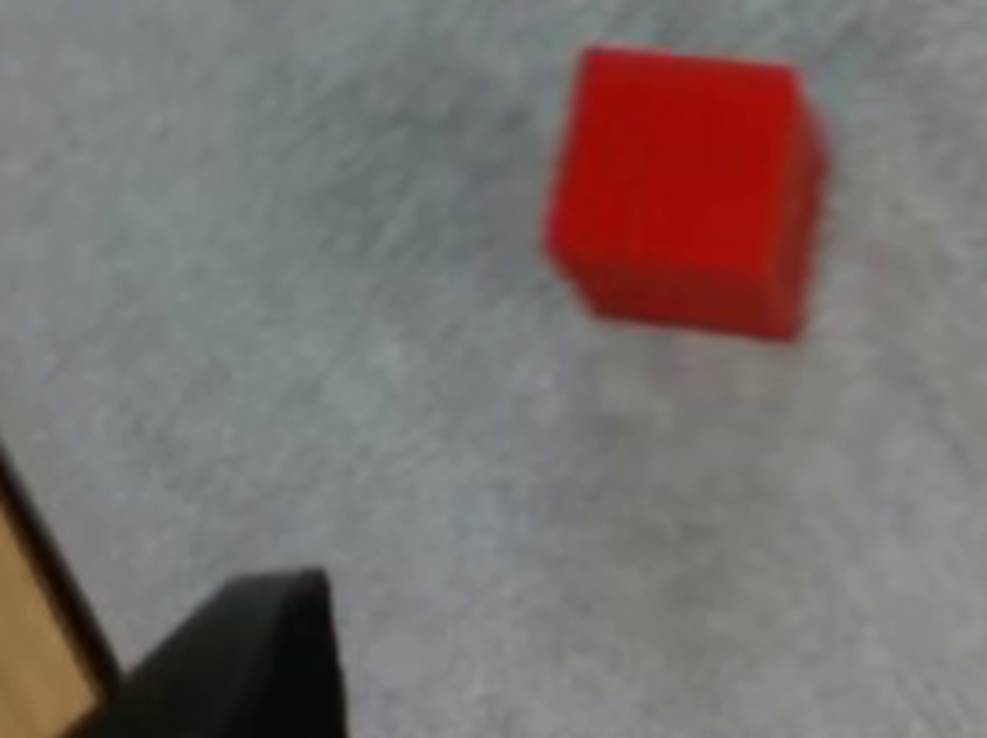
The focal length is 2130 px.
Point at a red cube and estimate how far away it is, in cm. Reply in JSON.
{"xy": [680, 190], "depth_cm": 36.2}
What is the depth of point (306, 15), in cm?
43.1
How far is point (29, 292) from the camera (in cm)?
41.9
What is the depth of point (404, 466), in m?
0.392
